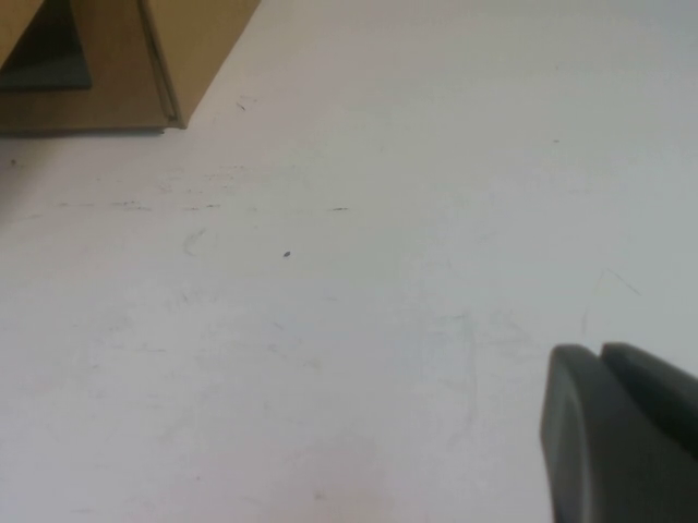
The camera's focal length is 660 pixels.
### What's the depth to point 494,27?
about 350 mm

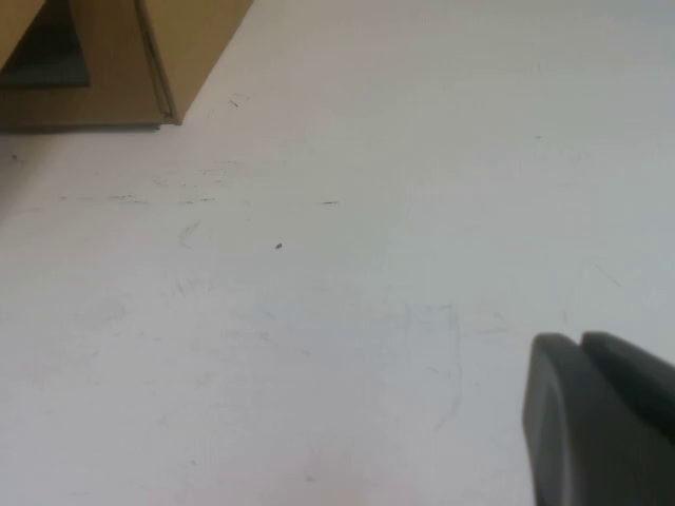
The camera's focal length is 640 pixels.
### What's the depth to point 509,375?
about 181 mm

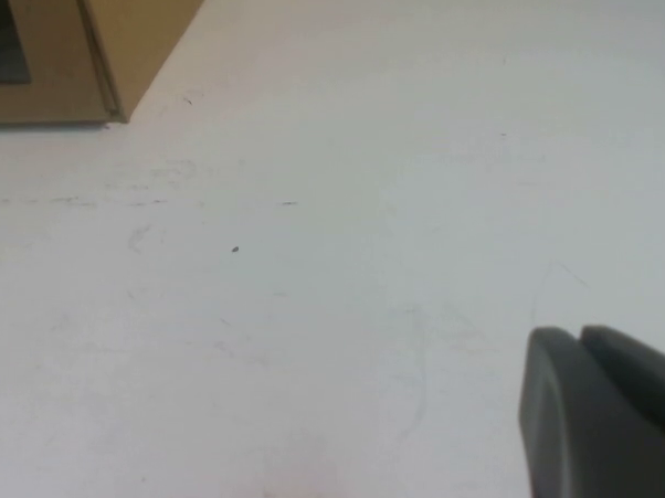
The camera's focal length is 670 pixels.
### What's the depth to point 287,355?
about 182 mm

